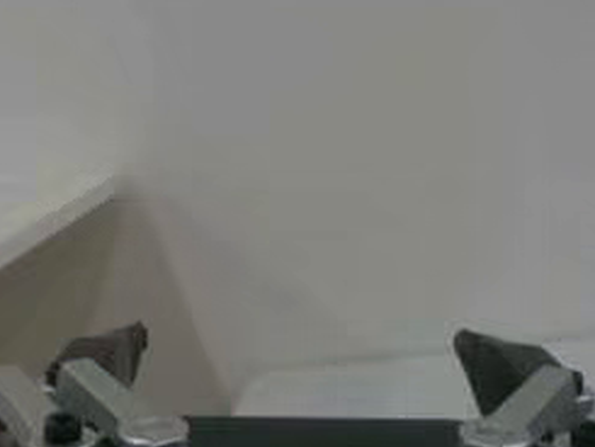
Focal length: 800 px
> What distance is pixel (513, 336) from the camera at?
27.2 in
> From the camera, how far is pixel (482, 69)?
24.7 in
> Pixel (338, 314) is how far from the camera?
28.1 in
> Pixel (513, 336) and pixel (562, 23): distance?
10.3 in
> What's the z-distance of pixel (562, 23) from the camera?
23.9 in
> What's the z-distance of pixel (348, 178) from the camera?
26.5 in
